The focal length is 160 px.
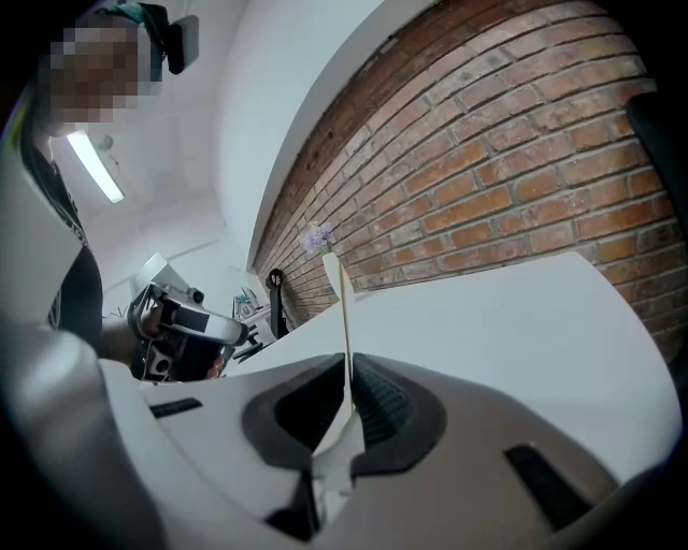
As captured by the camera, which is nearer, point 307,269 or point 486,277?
point 486,277

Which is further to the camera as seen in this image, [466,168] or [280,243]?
[280,243]

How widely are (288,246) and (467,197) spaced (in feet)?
3.595

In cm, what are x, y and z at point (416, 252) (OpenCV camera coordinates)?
(22.1, -7.1, 47.6)

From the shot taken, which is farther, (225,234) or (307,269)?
(225,234)

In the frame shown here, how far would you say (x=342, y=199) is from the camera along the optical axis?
0.610 meters

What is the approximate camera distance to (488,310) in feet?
0.755

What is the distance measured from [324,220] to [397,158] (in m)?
0.437

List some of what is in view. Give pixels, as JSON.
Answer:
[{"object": "spoon handle", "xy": [345, 321]}]

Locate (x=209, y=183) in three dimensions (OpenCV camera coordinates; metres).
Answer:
(-2.321, -1.587, 2.061)

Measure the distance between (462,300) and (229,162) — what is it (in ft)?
6.242

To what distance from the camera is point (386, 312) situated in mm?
448

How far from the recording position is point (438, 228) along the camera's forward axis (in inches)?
15.68

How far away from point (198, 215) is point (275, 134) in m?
2.796

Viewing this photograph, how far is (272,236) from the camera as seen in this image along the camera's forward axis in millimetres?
1315

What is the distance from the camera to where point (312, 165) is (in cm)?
65.0

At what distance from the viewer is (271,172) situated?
0.649 metres

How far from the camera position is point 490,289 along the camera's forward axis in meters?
0.274
